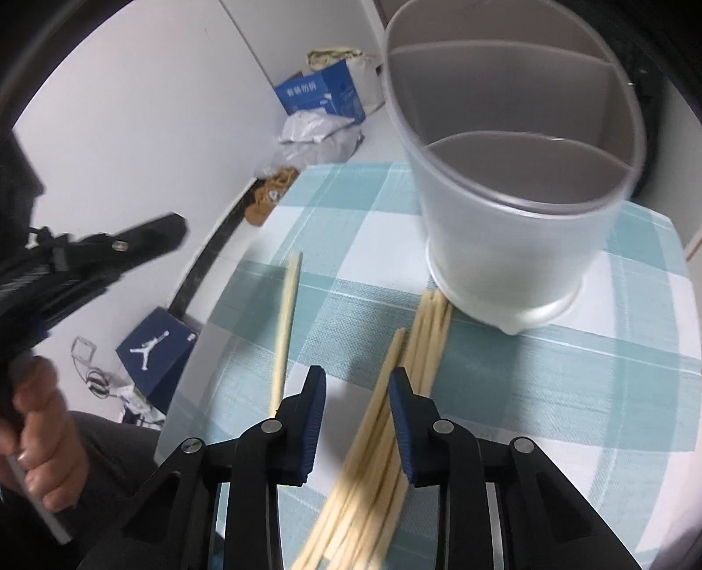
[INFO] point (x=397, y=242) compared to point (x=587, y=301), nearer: point (x=587, y=301)
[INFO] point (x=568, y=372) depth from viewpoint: 12.2 cm
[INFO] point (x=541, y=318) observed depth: 12.7 cm
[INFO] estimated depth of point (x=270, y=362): 18.6 cm
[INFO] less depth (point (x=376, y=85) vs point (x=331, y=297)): point (x=331, y=297)
